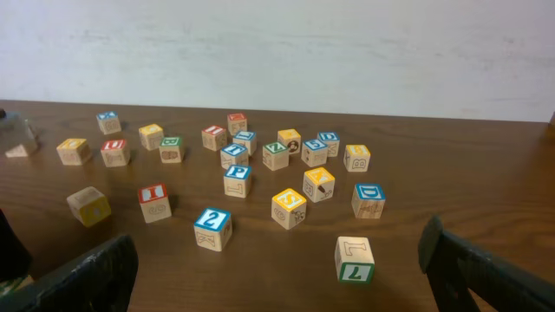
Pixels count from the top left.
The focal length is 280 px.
From the lens, the green-edged block at pixel column 357, row 272 is about 25.6 cm away.
The z-distance from the camera to the green-lettered cube at pixel column 353, row 251 is 25.6 cm.
To fit around the yellow-faced cube at pixel column 288, row 202, the fingers should spread 4.1 cm.
The green-edged block at pixel column 357, row 272 lies at a distance from the green-lettered cube at pixel column 353, row 251 of about 1.9 cm.
